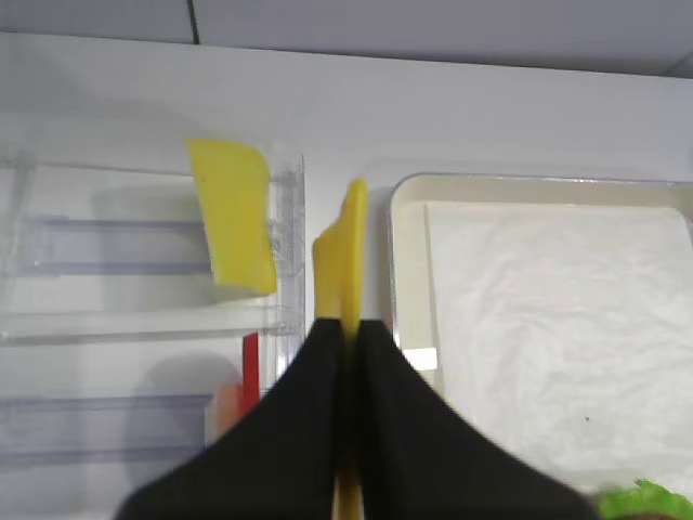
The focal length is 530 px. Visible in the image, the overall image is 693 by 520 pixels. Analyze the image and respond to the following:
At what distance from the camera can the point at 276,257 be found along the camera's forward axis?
345mm

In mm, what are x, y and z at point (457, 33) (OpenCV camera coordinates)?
(82, -152, 401)

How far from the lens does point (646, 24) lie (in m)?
0.41

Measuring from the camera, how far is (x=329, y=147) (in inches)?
14.89

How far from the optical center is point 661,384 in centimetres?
35.4

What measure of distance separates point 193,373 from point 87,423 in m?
0.06

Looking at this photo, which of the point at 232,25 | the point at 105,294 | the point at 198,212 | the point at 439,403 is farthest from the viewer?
the point at 232,25

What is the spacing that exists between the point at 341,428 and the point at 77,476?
25.7 cm

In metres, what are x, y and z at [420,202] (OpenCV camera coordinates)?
(0.051, -0.023, 0.371)

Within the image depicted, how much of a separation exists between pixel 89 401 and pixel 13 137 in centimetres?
18.0

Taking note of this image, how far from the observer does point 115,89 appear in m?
0.37

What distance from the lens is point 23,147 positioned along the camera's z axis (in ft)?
1.14

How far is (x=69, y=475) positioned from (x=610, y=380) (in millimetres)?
330

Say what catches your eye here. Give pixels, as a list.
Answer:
- thin yellow cheese slice [344,255]

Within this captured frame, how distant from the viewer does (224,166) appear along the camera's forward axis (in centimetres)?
27.9

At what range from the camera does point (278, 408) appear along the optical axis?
0.261ft

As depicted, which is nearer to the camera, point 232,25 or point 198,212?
point 198,212

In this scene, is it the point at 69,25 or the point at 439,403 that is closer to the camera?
the point at 439,403
